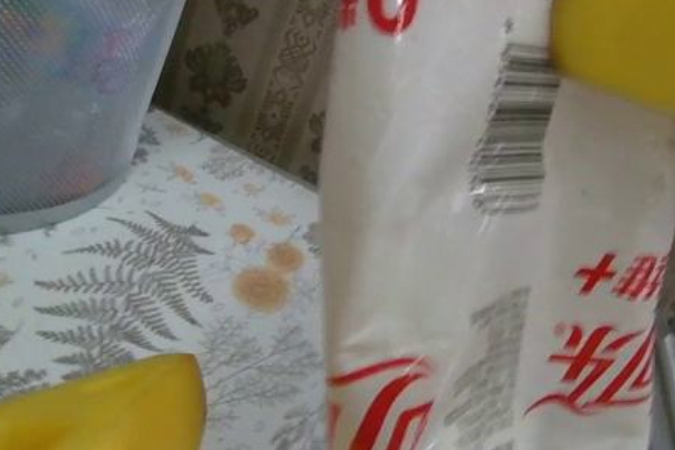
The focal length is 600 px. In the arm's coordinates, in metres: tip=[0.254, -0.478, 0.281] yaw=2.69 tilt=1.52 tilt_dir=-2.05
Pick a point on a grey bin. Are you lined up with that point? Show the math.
Grey bin: at (48, 57)
Going straight down, the gripper lands at: (438, 378)
Offset right in the image ≈ -0.179 m
Offset up in the image ≈ 0.241 m
Image right, in the arm's axes = (cos(yaw), sin(yaw)) = (cos(2.69), sin(2.69)) = (-0.900, 0.436)
Image up, in the arm's axes = (-sin(yaw), cos(yaw)) = (-0.436, -0.900)
Move = offset right · image right + offset up · image up = -0.179 · (-0.900, 0.436) + 0.241 · (-0.436, -0.900) = (0.056, -0.295) m
New position = tip + move = (0.254, -0.478) + (0.056, -0.295) = (0.310, -0.773) m
Length of the move = √(0.056² + (-0.295)²) = 0.300 m
Lined up (within 0.02 m)? 0.300 ≥ 0.02, so no
